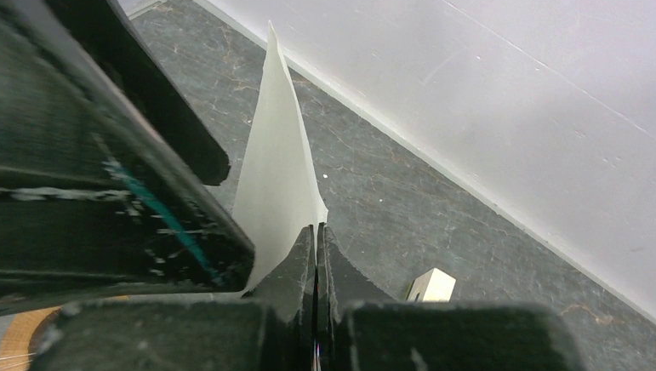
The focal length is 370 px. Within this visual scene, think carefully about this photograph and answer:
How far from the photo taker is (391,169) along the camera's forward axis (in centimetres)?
63.4

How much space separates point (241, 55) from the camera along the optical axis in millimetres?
684

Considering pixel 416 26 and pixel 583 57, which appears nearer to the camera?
pixel 583 57

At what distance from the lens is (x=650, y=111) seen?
0.445 m

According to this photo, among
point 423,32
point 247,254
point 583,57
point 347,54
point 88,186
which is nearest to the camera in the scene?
point 88,186

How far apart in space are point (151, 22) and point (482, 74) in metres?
0.582

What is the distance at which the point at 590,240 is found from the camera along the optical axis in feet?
1.969

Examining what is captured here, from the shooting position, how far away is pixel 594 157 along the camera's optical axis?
51.6cm

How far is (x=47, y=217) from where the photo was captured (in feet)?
0.218

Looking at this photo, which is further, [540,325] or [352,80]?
[352,80]

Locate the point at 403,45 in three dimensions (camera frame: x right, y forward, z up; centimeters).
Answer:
(11.7, 57.2, 21.6)

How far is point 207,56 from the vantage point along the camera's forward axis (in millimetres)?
663

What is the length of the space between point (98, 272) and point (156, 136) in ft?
0.103

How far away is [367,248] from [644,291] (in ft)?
1.533

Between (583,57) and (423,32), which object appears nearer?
(583,57)

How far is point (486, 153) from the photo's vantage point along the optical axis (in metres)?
0.610

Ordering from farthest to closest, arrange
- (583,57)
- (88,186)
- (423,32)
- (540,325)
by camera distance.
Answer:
1. (423,32)
2. (583,57)
3. (88,186)
4. (540,325)

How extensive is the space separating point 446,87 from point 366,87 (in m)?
0.146

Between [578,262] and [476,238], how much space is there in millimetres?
189

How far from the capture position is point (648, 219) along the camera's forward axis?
526mm

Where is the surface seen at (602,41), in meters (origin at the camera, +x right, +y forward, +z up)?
(0.315, 0.427, 0.165)

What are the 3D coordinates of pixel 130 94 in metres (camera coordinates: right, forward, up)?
(-0.070, 0.129, 0.032)

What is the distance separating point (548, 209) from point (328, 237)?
60.6 cm
